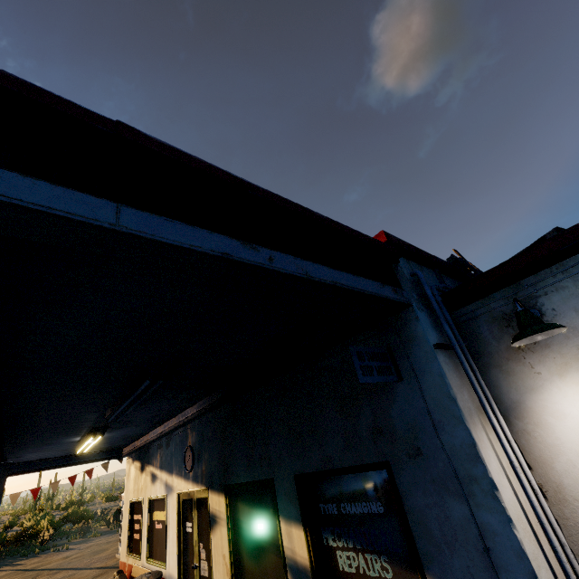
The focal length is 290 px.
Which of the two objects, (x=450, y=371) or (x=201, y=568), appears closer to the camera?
(x=450, y=371)

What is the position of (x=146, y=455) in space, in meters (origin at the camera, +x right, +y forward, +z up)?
(-4.92, 9.94, -5.70)

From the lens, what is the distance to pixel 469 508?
2.59 meters

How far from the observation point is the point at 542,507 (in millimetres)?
2605

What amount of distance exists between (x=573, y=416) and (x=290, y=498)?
366 cm

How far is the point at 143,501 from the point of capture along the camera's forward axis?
9375 millimetres

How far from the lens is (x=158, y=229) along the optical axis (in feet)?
5.52

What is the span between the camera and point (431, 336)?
3.23m

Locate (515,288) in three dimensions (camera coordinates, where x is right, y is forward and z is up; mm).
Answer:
(2615, 3354, 16)

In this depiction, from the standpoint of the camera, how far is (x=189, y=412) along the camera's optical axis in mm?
7219

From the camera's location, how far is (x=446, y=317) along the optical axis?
3.51 meters

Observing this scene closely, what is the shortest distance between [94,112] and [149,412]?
6881mm

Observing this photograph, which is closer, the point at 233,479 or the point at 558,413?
the point at 558,413

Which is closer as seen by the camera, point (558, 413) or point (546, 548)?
point (546, 548)

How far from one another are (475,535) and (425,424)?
2.99 feet

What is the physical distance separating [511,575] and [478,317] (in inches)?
94.5

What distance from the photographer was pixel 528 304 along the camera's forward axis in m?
3.23

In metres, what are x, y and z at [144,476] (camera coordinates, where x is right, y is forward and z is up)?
(-4.88, 9.73, -6.28)

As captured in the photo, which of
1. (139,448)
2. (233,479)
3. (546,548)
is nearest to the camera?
(546,548)

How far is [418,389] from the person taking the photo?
313 cm

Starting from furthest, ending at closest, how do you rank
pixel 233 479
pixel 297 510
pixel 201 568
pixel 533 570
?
1. pixel 201 568
2. pixel 233 479
3. pixel 297 510
4. pixel 533 570

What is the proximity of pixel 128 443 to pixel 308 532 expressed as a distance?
946 cm

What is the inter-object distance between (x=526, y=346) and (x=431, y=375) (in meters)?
1.15
